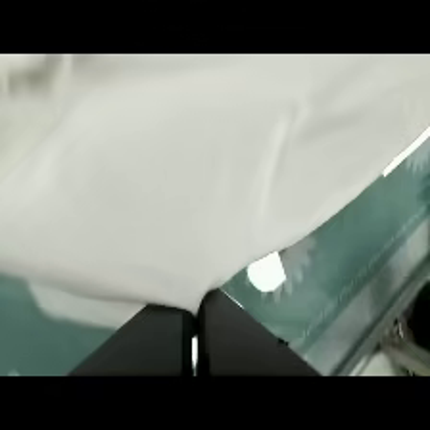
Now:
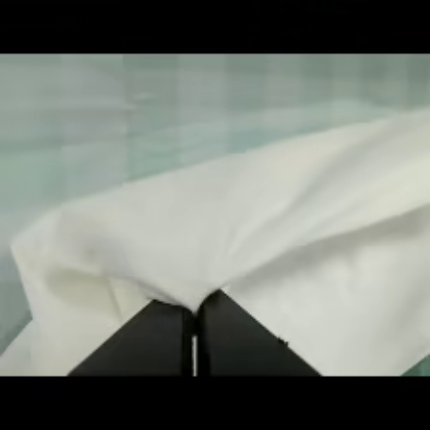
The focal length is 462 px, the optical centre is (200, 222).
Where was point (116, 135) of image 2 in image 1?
out of view
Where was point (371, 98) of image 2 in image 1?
out of view
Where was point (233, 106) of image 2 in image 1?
out of view
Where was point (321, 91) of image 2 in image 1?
out of view
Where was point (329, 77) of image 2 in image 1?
out of view
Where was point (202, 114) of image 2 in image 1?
out of view
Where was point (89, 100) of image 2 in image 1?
out of view
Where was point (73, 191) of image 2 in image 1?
out of view
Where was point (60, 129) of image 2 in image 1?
out of view
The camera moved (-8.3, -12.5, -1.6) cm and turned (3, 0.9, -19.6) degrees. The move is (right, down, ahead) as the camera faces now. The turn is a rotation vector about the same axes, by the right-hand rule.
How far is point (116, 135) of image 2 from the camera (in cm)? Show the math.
Match in image 1: out of view, so can't triangulate
Depth by eye ≈ 27.3 cm
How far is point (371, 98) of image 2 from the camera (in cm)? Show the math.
Match in image 1: out of view, so can't triangulate
Depth by eye ≈ 41.7 cm
